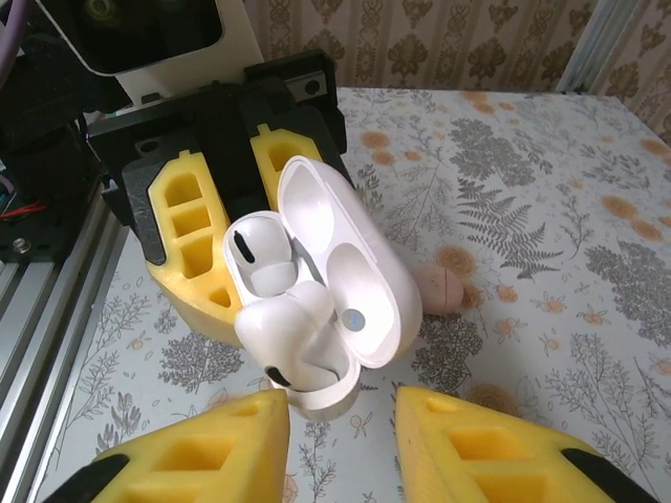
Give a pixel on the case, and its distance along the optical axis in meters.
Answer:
[367, 303], 0.092 meters

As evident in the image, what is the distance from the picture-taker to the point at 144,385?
300 millimetres

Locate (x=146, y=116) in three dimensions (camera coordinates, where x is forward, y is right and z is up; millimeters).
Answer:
(139, -66, 46)

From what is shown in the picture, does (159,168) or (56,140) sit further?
(56,140)

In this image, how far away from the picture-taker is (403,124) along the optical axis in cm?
57.3

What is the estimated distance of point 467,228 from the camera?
1.439 feet

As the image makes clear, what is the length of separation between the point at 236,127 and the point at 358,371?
10.3cm

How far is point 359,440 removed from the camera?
0.937 feet

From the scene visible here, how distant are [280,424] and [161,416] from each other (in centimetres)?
24.7

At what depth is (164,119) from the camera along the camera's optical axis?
5.52 inches

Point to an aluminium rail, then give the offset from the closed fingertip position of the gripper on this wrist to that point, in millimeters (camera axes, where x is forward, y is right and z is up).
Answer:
[42, 314], offset (246, -249, -18)

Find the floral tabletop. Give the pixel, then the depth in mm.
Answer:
(546, 210), 469 mm

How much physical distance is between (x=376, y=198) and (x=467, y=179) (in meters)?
0.122

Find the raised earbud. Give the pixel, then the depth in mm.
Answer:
(289, 335), 89 mm

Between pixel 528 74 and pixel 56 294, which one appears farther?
pixel 528 74

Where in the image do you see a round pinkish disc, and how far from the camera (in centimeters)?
(439, 289), 35.4 centimeters

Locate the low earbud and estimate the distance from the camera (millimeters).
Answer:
[257, 262], 105 millimeters

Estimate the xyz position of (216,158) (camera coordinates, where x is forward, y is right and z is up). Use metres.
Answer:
(0.156, -0.046, 0.035)

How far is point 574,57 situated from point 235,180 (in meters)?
0.784

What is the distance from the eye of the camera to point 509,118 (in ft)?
1.981

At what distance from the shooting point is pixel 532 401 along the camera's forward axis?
31.3cm

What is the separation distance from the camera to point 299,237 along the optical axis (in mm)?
109

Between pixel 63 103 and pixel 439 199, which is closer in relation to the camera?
pixel 63 103
